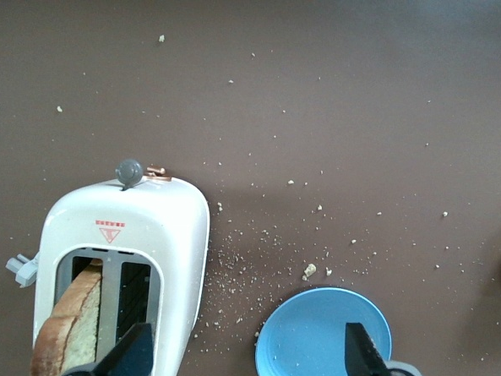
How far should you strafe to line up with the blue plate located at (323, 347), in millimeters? right 88 millimeters
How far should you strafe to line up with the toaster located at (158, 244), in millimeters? left 87 millimeters
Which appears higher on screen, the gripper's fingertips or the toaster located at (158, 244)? the toaster located at (158, 244)
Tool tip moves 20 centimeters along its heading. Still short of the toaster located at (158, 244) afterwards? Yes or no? no
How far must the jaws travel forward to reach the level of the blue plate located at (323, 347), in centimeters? approximately 30.6 centimeters
